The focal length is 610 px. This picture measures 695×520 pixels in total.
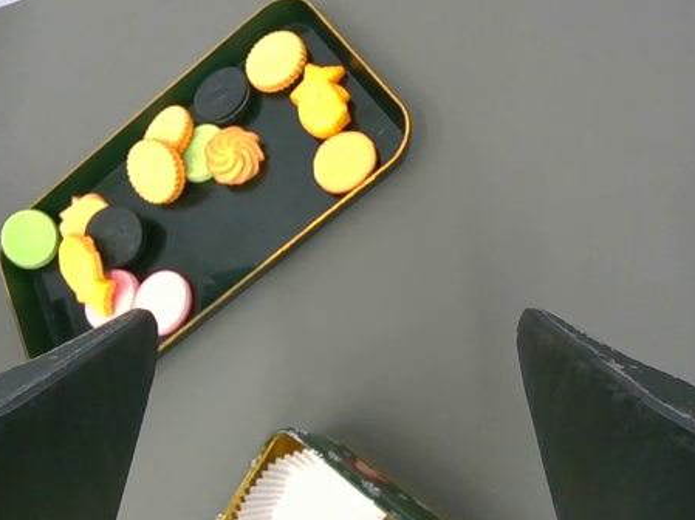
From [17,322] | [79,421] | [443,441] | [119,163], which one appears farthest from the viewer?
[119,163]

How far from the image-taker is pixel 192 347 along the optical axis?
40.6 centimetres

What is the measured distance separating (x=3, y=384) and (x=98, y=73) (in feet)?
1.66

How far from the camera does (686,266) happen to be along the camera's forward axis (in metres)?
0.31

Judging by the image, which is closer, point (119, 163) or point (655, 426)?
point (655, 426)

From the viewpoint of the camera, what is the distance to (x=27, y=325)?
444 mm

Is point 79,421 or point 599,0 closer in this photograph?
point 79,421

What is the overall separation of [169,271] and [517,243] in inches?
9.15

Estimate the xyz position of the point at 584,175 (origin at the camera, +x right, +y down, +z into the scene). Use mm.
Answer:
(134, -48, 341)

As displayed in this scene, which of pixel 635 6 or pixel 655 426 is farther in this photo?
pixel 635 6

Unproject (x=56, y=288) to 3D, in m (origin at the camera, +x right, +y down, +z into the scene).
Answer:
(-0.225, 0.022, 0.468)

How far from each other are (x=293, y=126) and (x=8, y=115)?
1.038ft

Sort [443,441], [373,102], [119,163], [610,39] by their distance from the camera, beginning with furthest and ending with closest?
[119,163], [373,102], [610,39], [443,441]

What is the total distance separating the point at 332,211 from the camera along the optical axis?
0.38 metres

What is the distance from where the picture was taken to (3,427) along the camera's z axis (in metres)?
0.08

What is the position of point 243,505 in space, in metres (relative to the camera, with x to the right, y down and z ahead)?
(-0.054, 0.127, 0.318)

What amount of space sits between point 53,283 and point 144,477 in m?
0.18

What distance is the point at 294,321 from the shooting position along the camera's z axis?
1.255 feet

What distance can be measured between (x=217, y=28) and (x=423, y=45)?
0.18 m

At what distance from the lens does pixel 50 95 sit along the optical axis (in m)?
0.55

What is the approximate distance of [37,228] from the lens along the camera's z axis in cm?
46.7

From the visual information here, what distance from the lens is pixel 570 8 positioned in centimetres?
37.6

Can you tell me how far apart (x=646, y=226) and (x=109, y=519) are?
0.965ft
